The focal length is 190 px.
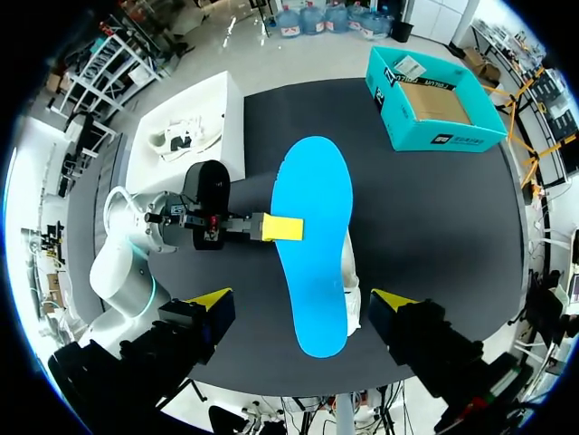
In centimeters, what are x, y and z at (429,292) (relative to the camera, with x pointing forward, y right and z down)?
(40.3, 34.1, 18.6)

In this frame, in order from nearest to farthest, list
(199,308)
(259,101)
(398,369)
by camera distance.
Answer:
1. (199,308)
2. (398,369)
3. (259,101)

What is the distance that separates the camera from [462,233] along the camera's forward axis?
1.326ft

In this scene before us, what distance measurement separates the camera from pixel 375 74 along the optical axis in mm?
382

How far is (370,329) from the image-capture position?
415 mm

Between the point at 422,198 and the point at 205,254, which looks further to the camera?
the point at 205,254

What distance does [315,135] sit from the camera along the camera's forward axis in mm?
474

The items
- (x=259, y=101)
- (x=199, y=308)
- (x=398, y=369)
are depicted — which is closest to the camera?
(x=199, y=308)

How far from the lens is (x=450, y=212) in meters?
0.414

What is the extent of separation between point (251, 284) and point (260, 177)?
0.278 metres

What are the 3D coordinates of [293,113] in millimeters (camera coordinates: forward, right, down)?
(488, -25, -318)

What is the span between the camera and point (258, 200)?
1.559ft

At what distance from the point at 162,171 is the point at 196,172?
20.84 inches

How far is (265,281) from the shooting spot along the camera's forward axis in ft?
1.492

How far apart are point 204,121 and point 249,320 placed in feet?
1.924

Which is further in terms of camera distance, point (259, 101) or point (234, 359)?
point (259, 101)

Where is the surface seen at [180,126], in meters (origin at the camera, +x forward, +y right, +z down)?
(0.431, -0.367, -0.291)

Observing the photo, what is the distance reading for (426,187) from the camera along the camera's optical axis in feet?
1.408

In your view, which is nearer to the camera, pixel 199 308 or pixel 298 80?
pixel 199 308

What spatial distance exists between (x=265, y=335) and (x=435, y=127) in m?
0.667

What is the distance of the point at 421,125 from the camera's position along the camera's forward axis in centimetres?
31.0

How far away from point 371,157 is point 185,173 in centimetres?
45.9

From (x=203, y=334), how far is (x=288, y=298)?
15.76 inches
